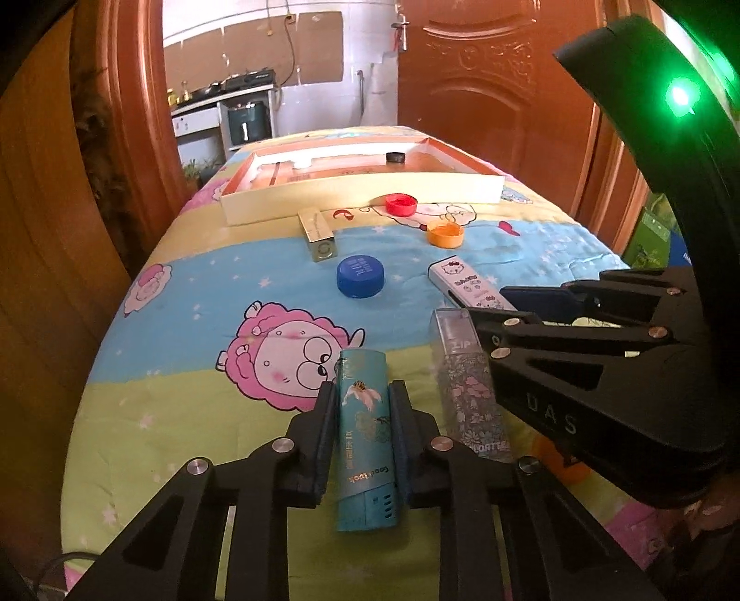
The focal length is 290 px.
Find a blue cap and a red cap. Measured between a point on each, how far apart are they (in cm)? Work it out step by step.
Blue cap: at (360, 278), depth ≈ 16.8 cm
Red cap: at (399, 205), depth ≈ 24.5 cm
Offset in the image plane ≈ 8.5 cm
Depth offset = 24.5 - 16.8 = 7.7 cm
Total distance = sqrt(offset in the image plane^2 + depth offset^2) = sqrt(8.5^2 + 7.7^2) = 11.5 cm
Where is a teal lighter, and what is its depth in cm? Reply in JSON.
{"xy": [366, 451], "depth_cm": 9.7}
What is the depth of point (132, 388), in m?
0.12
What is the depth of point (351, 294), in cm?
17.3
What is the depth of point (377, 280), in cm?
17.2
